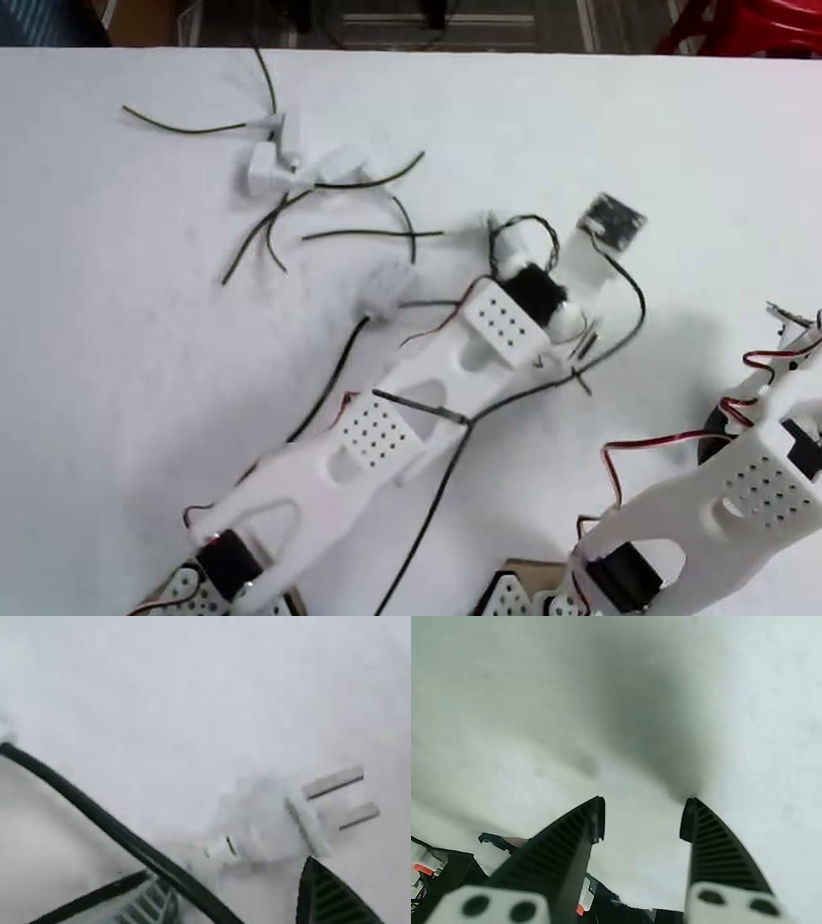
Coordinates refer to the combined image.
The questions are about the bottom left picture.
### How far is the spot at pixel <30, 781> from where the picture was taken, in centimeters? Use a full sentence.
In camera coordinates, the spot at pixel <30, 781> has a depth of 14.0cm.

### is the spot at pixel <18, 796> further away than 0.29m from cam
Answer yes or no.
no

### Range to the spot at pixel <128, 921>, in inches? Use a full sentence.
In camera coordinates, the spot at pixel <128, 921> has a depth of 4.0in.

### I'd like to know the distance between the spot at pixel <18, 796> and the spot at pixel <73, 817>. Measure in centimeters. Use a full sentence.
A string stretched from the spot at pixel <18, 796> to the spot at pixel <73, 817> would measure 1.7cm.

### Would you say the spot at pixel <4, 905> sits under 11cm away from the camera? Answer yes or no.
no

